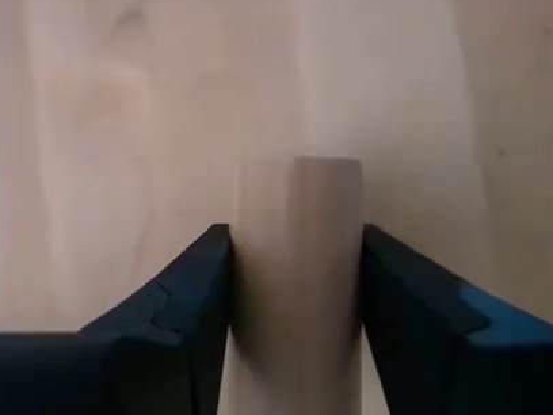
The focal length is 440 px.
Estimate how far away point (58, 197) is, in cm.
15.3
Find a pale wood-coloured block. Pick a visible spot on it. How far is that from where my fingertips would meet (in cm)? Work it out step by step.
Where the fingertips would meet: pixel (294, 252), depth ≈ 11.0 cm
Pale wood-coloured block: pixel (298, 266), depth ≈ 8.5 cm
Forward = object depth - fingertip depth = 8.5 - 11.0 = -2.5 cm
Right of the fingertips ≈ -0.1 cm
Down from the fingertips ≈ -0.1 cm
Straight-line distance = √(forward² + right² + down²) = √((-2.5)² + (-0.1)² + (-0.1)²) = 2.5 cm
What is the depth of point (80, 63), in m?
0.152
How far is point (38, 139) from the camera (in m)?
0.156
